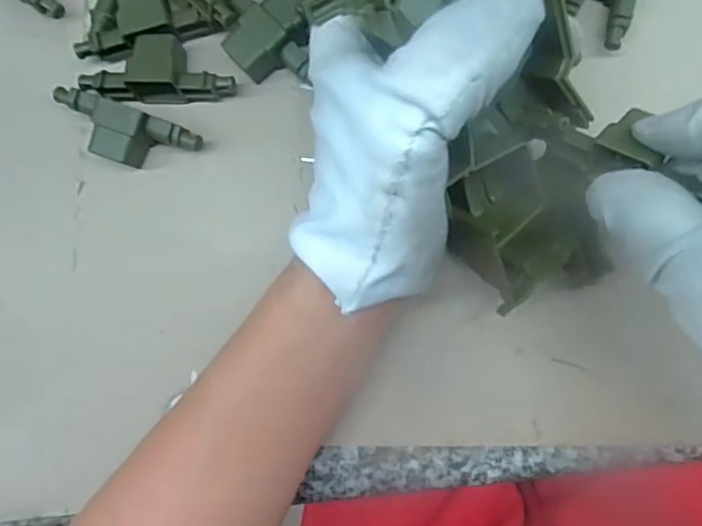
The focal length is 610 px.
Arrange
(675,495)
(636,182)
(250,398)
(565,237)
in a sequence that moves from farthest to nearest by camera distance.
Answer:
(675,495) → (565,237) → (250,398) → (636,182)

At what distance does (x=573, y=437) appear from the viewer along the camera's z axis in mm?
256

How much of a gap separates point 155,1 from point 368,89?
0.154 m

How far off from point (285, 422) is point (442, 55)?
0.451 feet

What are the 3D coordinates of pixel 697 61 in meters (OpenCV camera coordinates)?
(0.161, -0.093, 0.275)

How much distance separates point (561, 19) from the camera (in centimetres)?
19.8

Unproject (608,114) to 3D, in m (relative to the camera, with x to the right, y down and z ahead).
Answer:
(0.123, -0.071, 0.285)

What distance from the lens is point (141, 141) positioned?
282 mm

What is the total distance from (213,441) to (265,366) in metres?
0.032

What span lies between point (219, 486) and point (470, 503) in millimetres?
199

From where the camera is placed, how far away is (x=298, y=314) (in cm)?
21.5

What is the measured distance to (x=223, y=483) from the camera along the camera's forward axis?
221mm

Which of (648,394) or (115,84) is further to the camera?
(115,84)

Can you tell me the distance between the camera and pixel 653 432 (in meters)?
0.250

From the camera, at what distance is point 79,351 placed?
64.5 cm

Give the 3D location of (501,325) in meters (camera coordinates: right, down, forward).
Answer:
(0.066, 0.027, 0.263)

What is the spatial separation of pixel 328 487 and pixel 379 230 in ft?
0.424

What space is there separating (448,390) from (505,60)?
0.466ft

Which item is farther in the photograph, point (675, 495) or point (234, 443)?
point (675, 495)

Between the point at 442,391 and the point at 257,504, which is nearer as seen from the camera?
the point at 257,504

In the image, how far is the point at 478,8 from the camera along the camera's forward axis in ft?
0.569

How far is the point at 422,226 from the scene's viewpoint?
0.652 feet

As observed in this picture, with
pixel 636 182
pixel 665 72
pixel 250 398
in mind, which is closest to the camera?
pixel 636 182
